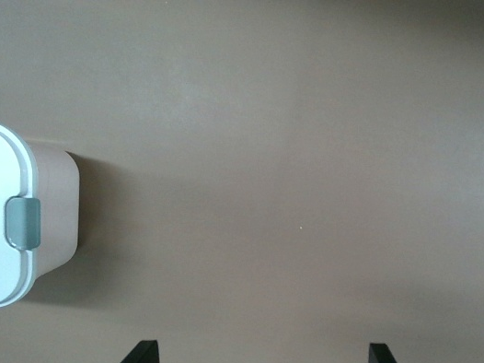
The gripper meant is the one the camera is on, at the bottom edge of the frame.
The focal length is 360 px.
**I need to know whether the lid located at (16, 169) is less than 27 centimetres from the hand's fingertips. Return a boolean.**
false

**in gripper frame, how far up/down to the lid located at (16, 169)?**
up 9.1 centimetres

